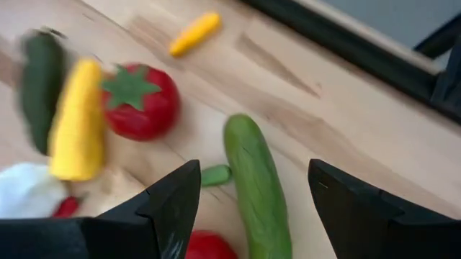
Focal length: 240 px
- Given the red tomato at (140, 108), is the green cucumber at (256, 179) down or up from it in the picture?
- Down
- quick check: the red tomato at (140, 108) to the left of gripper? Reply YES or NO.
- YES
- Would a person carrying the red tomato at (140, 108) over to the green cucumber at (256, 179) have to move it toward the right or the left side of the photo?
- Right
